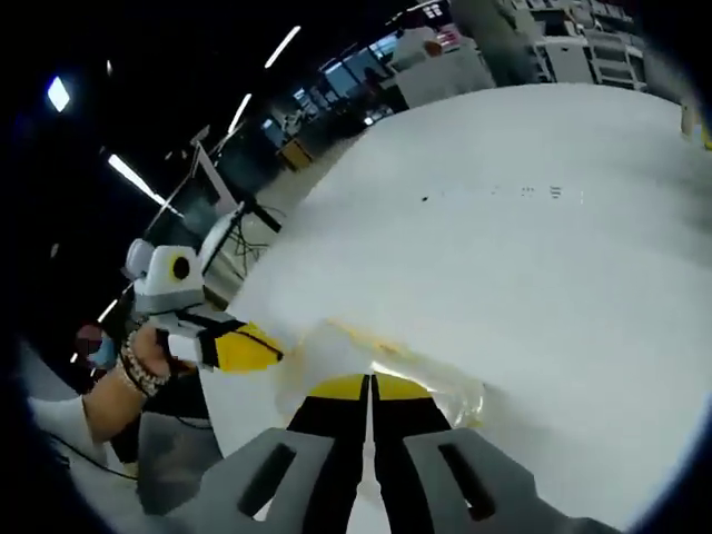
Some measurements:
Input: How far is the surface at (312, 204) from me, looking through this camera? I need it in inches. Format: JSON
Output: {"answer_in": 26.7}
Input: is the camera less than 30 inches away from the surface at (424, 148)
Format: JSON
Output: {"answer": true}
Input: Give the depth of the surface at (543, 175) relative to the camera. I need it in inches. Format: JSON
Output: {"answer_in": 9.7}
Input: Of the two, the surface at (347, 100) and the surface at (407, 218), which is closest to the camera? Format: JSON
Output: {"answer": "surface at (407, 218)"}
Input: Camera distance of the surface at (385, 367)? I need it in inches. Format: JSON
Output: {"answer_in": 9.3}
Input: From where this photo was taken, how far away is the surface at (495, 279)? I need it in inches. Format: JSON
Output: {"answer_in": 8.7}
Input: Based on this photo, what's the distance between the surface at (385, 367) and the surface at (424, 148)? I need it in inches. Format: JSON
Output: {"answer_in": 18.9}
